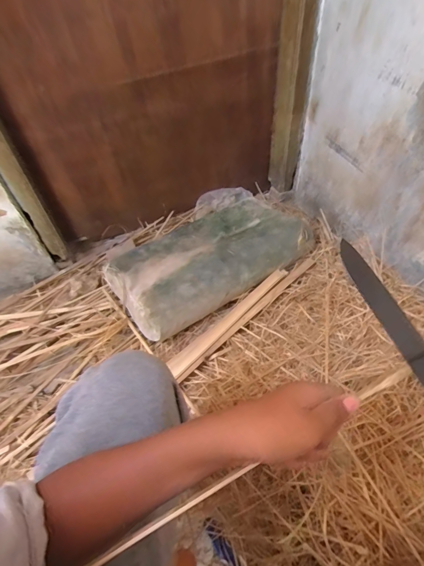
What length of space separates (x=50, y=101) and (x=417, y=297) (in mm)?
1034

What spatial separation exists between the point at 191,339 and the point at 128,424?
550 millimetres

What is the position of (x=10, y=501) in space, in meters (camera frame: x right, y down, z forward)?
(-0.177, 0.192, 0.289)

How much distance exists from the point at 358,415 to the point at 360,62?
0.816 metres

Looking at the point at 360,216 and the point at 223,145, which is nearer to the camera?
the point at 360,216

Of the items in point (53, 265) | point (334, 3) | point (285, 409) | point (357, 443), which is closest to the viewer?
point (285, 409)

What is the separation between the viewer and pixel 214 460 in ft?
0.956

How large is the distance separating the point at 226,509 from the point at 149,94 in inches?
41.44

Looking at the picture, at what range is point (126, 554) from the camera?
14.06 inches

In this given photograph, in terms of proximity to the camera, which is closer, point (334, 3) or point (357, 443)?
point (357, 443)

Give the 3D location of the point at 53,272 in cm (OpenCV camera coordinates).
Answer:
(-53.0, -3.4, 110.0)

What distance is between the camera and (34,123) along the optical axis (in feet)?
2.852

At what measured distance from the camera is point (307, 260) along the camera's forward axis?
1040mm

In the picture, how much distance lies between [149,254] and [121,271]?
0.098 meters

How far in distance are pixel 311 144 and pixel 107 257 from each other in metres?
0.790

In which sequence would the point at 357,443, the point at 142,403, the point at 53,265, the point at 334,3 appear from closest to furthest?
the point at 142,403 < the point at 357,443 < the point at 334,3 < the point at 53,265

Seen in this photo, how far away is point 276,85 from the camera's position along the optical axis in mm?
1046

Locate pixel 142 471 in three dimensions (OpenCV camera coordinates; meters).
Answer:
(-0.064, 0.175, 0.306)

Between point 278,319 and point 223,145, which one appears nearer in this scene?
point 278,319

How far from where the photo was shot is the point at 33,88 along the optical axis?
0.772 metres

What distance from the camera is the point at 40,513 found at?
0.962 feet

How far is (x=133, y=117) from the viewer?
3.189 feet

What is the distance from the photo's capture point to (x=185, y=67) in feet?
3.051
